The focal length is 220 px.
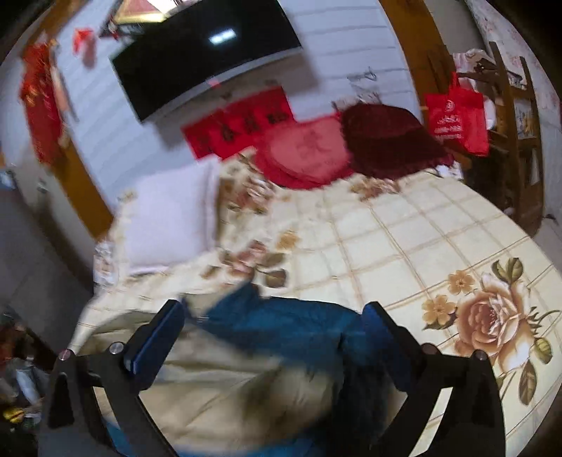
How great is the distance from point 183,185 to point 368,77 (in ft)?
2.986

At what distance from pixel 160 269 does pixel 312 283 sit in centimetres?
52.2

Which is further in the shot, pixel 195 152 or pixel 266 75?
pixel 195 152

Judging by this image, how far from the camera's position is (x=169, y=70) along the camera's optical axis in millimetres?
572

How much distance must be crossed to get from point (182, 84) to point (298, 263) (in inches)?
30.69

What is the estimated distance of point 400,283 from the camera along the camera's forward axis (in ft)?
0.988

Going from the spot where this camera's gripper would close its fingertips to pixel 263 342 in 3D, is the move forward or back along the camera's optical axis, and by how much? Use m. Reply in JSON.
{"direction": "forward", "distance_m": 0.136}

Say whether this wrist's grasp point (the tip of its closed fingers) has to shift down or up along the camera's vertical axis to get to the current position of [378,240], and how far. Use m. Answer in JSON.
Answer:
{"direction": "up", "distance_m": 0.035}

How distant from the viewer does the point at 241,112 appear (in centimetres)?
80.0

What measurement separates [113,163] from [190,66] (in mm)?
672

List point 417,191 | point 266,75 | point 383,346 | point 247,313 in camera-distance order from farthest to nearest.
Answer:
point 266,75 > point 417,191 > point 247,313 > point 383,346

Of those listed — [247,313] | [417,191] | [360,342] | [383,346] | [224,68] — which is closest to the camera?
[383,346]

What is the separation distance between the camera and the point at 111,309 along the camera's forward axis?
571 millimetres

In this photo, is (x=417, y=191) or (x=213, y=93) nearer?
(x=417, y=191)

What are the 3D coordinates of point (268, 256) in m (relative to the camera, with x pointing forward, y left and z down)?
(0.495, 0.008, 0.038)

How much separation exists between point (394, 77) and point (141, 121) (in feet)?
3.749

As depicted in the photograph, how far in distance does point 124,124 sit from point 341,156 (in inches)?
40.52

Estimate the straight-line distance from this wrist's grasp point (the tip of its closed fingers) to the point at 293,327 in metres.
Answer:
0.177

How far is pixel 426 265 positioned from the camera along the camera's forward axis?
0.301 metres

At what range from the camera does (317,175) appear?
2.542 feet

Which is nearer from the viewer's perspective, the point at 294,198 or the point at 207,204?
the point at 207,204

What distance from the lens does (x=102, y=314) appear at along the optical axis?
0.554 metres

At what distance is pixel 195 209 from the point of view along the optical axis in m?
0.667

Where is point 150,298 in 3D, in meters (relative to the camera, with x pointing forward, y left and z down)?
(0.540, 0.352, 0.168)

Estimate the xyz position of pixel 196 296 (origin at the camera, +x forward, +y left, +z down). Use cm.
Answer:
(44.1, 16.5, 12.3)

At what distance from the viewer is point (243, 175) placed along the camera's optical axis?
0.850 m

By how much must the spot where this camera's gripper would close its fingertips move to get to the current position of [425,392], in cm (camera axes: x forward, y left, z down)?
(-8.8, -4.7, 1.1)
